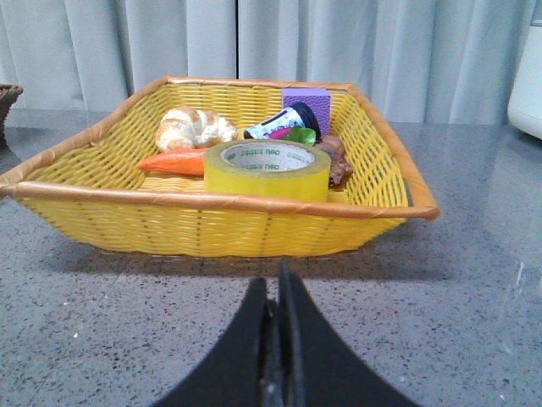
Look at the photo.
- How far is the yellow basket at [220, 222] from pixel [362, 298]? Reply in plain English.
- From the yellow basket at [220, 222] to pixel [362, 298] it is 4.2 in.
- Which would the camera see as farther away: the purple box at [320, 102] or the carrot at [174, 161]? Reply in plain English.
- Of the purple box at [320, 102] and the carrot at [174, 161], the one farther from the camera is the purple box.
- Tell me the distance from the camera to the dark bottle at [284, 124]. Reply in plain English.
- Looking through the camera, the dark bottle at [284, 124] is about 18.5 in away.
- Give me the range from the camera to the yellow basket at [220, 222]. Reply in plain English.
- The yellow basket at [220, 222] has a depth from the camera of 11.0 in.
